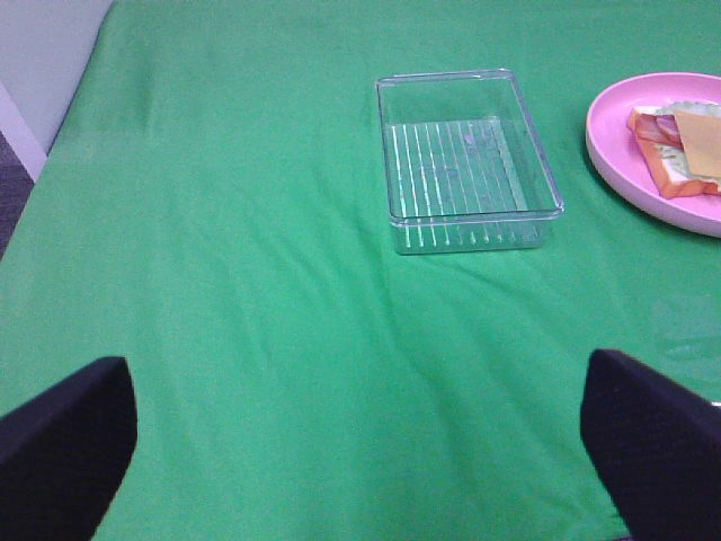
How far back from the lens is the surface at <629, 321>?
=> 0.413 m
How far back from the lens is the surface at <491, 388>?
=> 0.383 m
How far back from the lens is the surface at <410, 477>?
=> 0.348 m
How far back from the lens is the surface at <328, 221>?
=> 0.487 m
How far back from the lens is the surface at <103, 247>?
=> 0.477 m
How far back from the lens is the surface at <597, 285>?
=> 0.435 m
